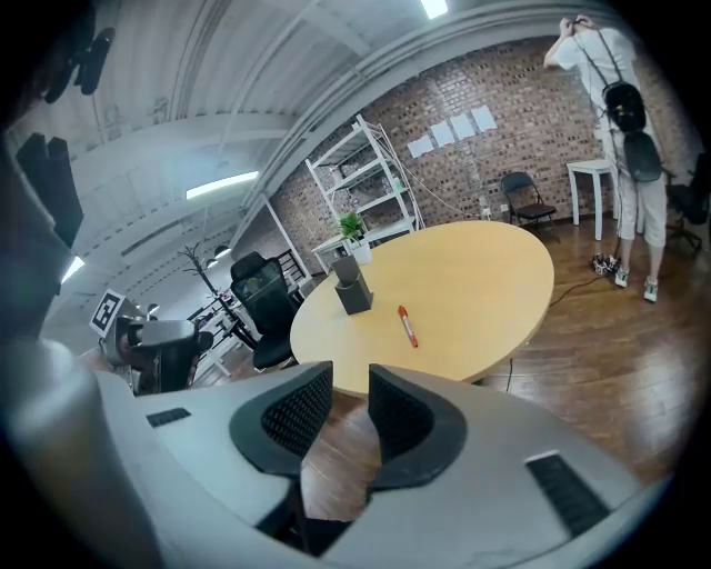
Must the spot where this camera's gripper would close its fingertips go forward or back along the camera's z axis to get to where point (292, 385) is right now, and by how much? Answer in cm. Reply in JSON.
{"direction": "back", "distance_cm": 3.7}

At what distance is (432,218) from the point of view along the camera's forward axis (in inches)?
85.27

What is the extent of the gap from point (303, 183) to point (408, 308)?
3.376 metres

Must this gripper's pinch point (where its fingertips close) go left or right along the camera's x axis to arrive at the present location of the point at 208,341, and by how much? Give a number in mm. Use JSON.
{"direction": "left", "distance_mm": 194}

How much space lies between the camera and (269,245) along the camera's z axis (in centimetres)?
463.9

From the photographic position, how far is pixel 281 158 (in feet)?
8.128

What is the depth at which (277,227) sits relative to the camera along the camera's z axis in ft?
13.209

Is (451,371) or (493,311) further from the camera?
(493,311)

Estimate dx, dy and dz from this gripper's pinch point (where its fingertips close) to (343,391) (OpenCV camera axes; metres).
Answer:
(-0.009, 0.161, 0.195)

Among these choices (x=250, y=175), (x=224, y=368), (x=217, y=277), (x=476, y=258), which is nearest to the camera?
(x=476, y=258)

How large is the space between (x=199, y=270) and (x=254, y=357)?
56.28 inches

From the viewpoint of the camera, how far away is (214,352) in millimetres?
2477

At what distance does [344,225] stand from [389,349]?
0.661 metres

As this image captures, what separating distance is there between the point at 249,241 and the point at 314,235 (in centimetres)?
314.9

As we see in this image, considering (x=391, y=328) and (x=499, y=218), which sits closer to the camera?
(x=391, y=328)

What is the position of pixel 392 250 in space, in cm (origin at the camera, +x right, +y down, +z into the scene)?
(22.2, -18.4, 89.1)

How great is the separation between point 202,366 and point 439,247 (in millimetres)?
4111

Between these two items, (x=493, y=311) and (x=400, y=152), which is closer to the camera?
(x=493, y=311)

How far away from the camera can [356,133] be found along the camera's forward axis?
150.2 cm

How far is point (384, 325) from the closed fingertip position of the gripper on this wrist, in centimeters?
31.5

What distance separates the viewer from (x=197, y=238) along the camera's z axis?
3622mm

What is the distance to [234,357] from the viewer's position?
8.021 feet

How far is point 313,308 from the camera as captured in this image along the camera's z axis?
70.8 centimetres

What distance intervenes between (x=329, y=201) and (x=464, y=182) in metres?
1.800

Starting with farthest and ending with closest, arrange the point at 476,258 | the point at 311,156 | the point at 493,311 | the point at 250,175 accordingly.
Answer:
the point at 311,156
the point at 250,175
the point at 476,258
the point at 493,311

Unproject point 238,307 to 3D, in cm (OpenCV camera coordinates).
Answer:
(-128.0, 25.9, 168.5)

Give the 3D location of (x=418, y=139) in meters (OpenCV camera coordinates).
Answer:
(0.843, -1.840, 1.665)
